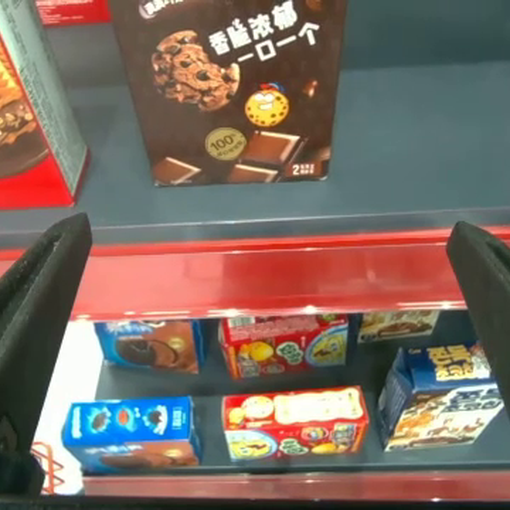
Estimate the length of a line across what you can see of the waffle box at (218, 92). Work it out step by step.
Real size ≈ 8.7 cm
Opposite edges: (132, 92), (336, 92)
Apparent size = 336 − 132 = 204 px
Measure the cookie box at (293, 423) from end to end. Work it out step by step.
Real size ≈ 14.8 cm
Opposite edges: (225, 428), (367, 418)
Apparent size = √((367 − 225)² + (428 − 418)²) = 142 px
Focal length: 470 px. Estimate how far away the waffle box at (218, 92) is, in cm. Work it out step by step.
Distance from the camera = focal length × real size / apparent size = 470 × 8.7 / 204 = 20.0 cm
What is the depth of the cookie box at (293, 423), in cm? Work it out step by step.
Distance from the camera = focal length × real size / apparent size = 470 × 14.8 / 142 = 49.0 cm
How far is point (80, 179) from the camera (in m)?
0.246
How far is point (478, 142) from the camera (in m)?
0.246
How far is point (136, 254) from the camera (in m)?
0.218
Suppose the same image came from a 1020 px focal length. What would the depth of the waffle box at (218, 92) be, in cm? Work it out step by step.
Distance from the camera = focal length × real size / apparent size = 1020 × 8.7 / 204 = 43.5 cm
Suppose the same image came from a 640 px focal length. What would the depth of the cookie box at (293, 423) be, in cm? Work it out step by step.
Distance from the camera = focal length × real size / apparent size = 640 × 14.8 / 142 = 66.7 cm
